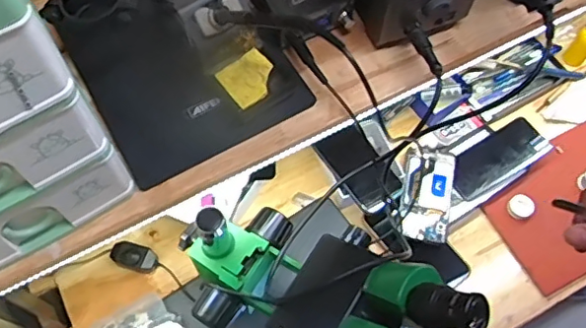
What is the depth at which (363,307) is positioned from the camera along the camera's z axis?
1.675 feet

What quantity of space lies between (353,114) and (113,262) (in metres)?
0.416

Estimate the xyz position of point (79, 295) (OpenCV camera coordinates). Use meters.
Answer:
(-0.300, 0.185, 0.790)

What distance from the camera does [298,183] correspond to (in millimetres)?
857

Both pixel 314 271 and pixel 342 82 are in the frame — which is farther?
pixel 342 82

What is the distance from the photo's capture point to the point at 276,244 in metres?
0.644

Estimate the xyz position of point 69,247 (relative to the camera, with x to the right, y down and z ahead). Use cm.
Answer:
(-20.6, 7.7, 51.8)

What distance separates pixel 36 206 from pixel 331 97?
29.7 centimetres

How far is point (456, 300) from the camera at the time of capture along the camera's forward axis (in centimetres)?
44.5

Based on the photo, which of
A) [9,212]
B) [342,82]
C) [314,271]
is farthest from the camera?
[342,82]

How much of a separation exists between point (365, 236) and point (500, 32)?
0.895 ft

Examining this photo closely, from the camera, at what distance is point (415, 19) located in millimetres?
578

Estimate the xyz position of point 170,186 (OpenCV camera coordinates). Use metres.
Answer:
(-0.119, 0.022, 0.544)

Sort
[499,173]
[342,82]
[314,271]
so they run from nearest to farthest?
[314,271]
[342,82]
[499,173]

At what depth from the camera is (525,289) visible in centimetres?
77.5

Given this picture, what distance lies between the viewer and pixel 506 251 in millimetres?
801

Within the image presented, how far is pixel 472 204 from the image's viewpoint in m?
0.827

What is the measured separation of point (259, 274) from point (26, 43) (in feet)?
1.196

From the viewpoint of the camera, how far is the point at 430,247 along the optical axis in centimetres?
77.9

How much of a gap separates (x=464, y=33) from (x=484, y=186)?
11.49 inches

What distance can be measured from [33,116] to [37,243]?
0.579ft

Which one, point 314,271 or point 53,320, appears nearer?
point 314,271

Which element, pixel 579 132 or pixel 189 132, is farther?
pixel 579 132
